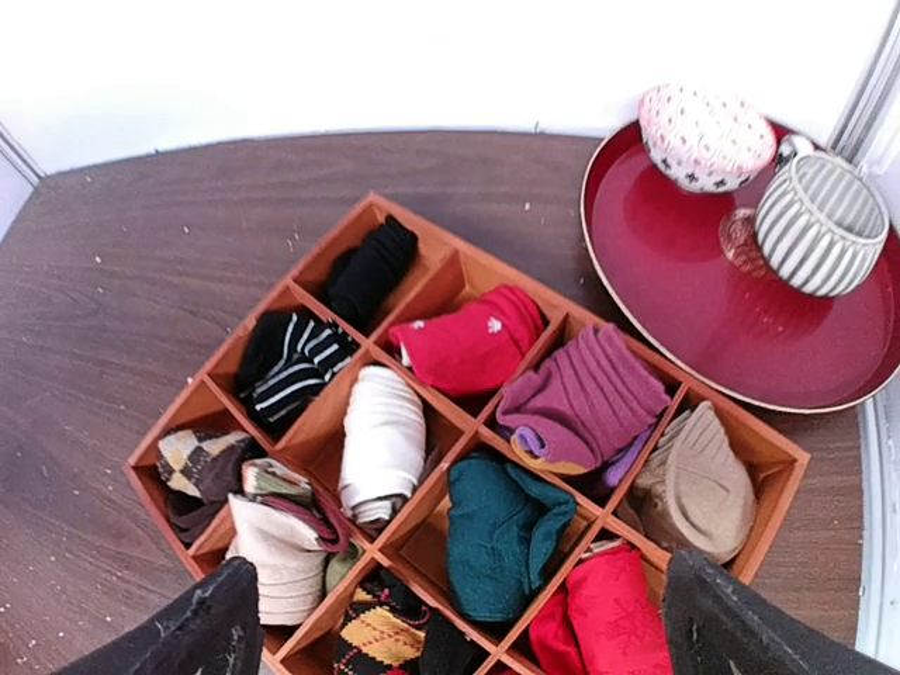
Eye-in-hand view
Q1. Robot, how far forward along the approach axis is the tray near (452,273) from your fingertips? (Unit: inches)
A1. ~9.6 inches

